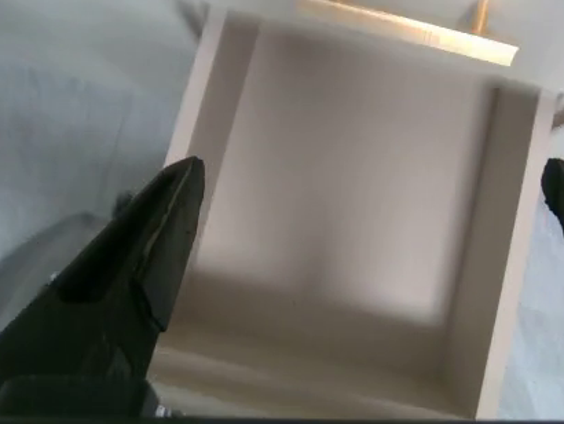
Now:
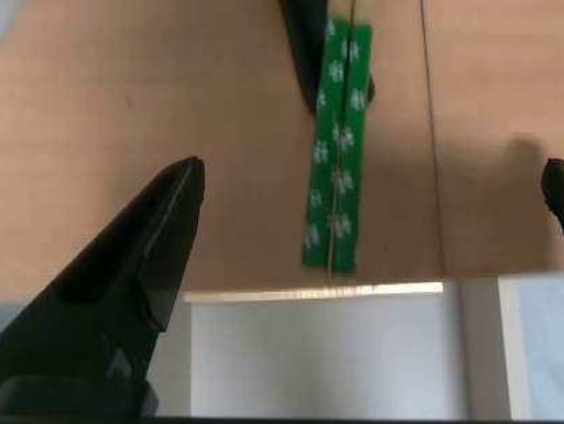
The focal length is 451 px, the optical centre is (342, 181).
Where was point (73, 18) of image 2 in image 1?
out of view
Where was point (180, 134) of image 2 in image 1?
out of view
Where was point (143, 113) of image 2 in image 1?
out of view
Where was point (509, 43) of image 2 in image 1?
out of view
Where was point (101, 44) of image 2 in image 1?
out of view
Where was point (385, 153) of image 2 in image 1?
out of view
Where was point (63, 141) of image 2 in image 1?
out of view
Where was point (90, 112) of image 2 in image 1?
out of view
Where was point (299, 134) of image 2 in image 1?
out of view
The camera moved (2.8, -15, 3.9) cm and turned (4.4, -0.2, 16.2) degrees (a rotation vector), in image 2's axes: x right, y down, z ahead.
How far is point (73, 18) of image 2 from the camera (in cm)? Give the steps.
In image 1: out of view, so can't triangulate
Estimated depth: about 16.7 cm
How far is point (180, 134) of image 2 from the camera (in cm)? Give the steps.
In image 1: out of view, so can't triangulate
Estimated depth: about 15.9 cm
